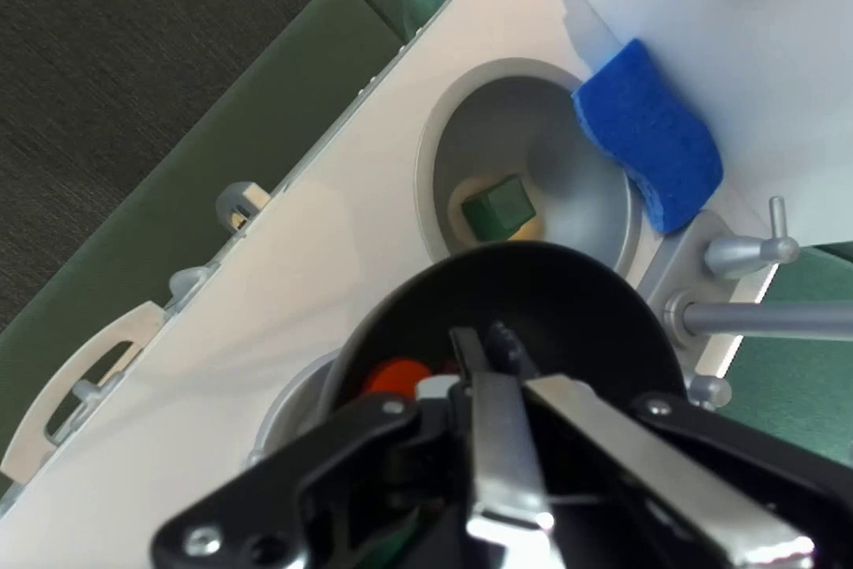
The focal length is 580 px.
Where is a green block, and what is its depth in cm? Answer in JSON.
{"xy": [497, 206], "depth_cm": 37.7}
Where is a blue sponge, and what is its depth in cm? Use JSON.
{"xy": [650, 133], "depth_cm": 35.4}
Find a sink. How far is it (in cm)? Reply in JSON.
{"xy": [575, 189], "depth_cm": 39.2}
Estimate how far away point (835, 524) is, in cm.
9.7
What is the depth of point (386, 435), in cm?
10.8
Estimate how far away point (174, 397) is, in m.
0.257
